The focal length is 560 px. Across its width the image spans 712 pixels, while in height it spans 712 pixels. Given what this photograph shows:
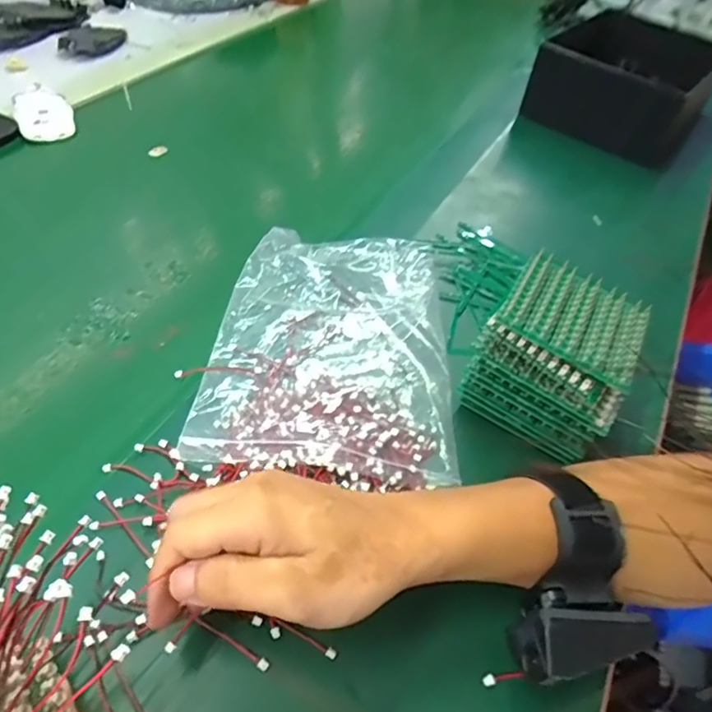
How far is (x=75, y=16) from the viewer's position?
2.818 feet

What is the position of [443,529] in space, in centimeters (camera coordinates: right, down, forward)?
(4.1, 8.0, 26.2)

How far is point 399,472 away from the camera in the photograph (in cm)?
34.8

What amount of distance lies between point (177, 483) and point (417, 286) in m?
0.25

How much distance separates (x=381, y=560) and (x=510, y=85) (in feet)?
2.51

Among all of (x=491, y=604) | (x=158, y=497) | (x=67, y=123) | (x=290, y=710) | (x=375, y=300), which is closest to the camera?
(x=290, y=710)

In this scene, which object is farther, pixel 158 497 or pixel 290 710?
pixel 158 497

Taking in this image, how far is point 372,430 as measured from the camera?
0.36 m

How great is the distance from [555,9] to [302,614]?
1058mm

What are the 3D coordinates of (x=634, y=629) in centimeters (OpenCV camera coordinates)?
(13.6, 13.3, 27.6)

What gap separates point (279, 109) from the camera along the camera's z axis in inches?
44.41

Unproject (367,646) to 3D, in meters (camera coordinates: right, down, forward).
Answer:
(0.006, 0.149, 0.289)

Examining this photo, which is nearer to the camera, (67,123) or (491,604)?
(491,604)

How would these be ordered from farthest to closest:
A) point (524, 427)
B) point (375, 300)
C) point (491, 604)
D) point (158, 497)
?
point (375, 300)
point (524, 427)
point (158, 497)
point (491, 604)

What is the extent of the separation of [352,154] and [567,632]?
1.06 m

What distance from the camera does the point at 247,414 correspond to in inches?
14.59

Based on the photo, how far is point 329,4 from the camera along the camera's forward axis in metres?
1.04

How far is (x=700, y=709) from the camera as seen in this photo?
0.72 m

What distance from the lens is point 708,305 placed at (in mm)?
1238

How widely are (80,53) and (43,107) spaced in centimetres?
19.5

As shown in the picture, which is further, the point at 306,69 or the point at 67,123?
the point at 306,69

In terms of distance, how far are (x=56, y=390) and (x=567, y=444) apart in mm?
350

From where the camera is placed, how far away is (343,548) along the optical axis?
0.794 feet
